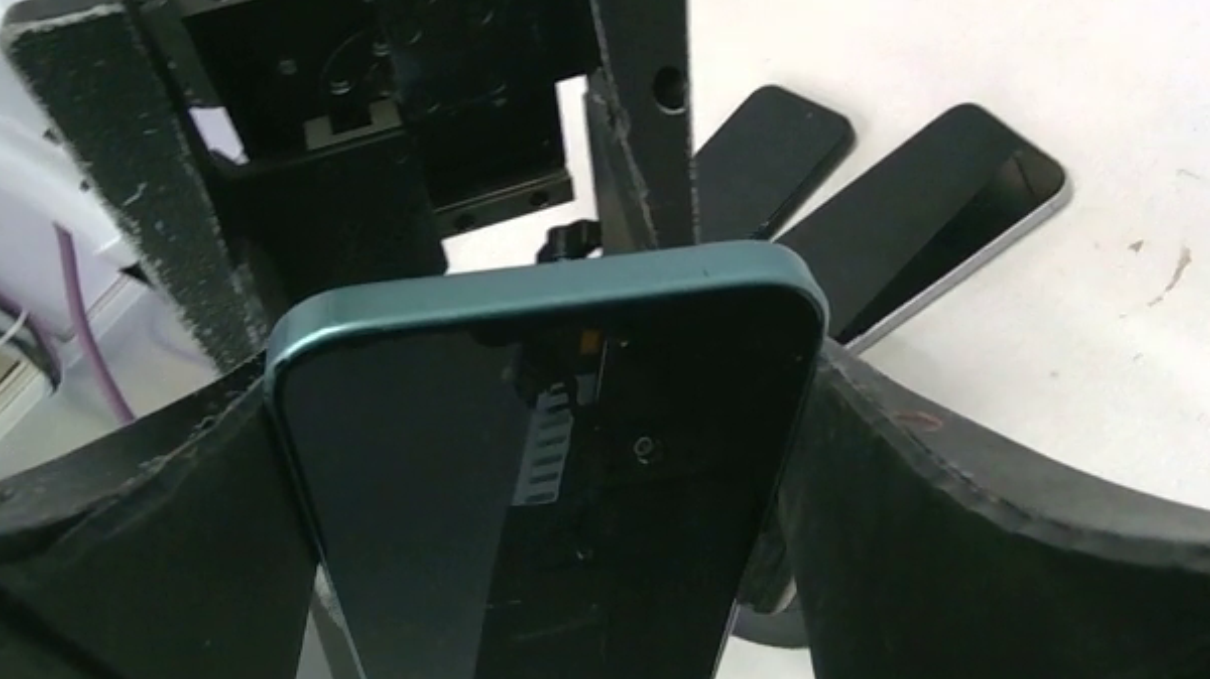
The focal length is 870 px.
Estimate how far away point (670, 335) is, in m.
0.110
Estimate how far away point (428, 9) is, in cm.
16.8
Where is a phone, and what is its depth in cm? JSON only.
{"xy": [537, 412], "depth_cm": 11.3}
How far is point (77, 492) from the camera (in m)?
0.081
